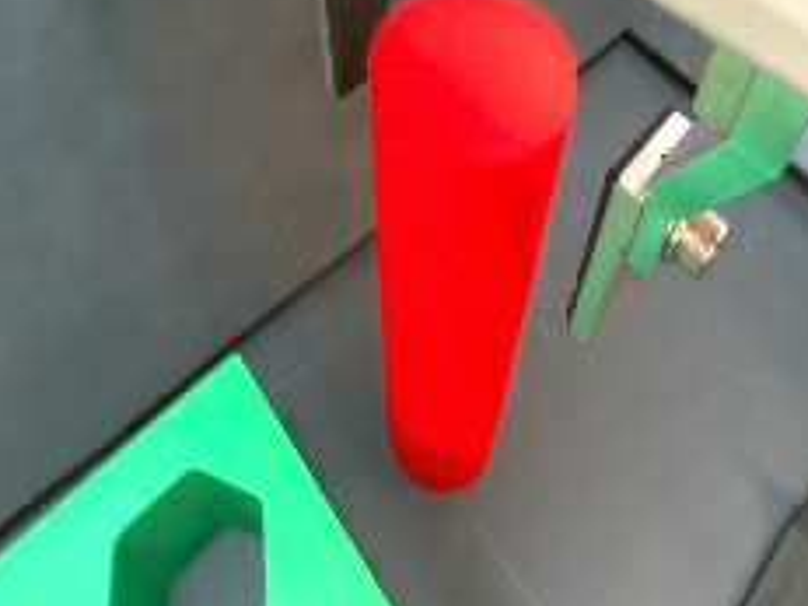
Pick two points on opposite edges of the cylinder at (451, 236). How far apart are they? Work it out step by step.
Physical span ≈ 4.3 cm
Endpoints: (379, 236), (540, 236)
Apparent span = 540 − 379 = 161 px
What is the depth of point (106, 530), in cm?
17.9
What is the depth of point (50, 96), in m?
0.216
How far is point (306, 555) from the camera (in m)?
0.177
